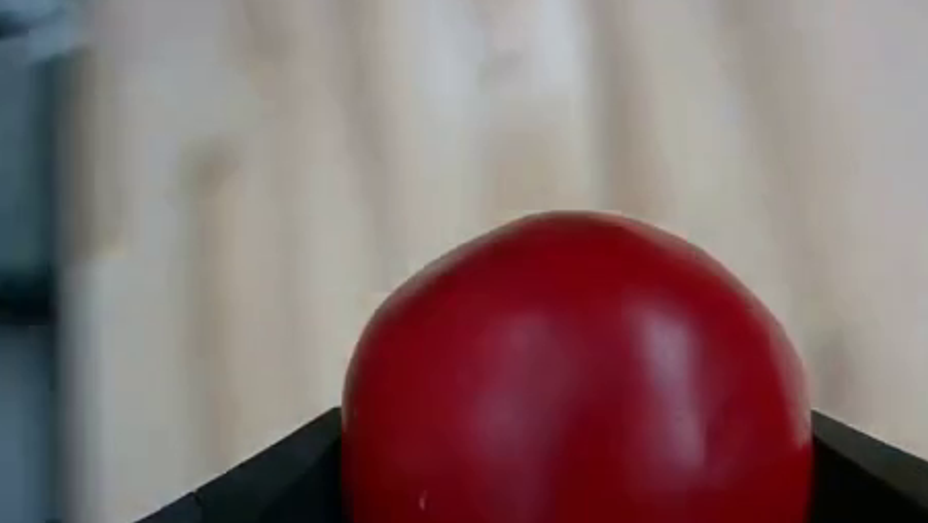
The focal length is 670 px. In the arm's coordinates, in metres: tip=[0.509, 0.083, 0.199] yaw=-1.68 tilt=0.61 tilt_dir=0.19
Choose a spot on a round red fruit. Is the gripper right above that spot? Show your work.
Round red fruit: pixel (573, 458)
Going straight down, the gripper lands at: (583, 442)
Gap right in the image ≈ 0.002 m
Gap up in the image ≈ -0.004 m
Image right, in the arm's axes = (cos(yaw), sin(yaw)) = (cos(-1.68), sin(-1.68)) = (-0.109, -0.994)
Image up, in the arm's axes = (-sin(yaw), cos(yaw)) = (0.994, -0.109)
Move = gap right × image right + gap up × image up = 0.002 × (-0.109, -0.994) + (-0.004) × (0.994, -0.109) = (-0.004, -0.002) m
Target = tip + move = (0.509, 0.083) + (-0.004, -0.002) = (0.505, 0.081) m
Distance to move = √((-0.004)² + (-0.002)²) = 0.004 m
Lined up (within 0.02 m)? 0.004 < 0.02, so yes
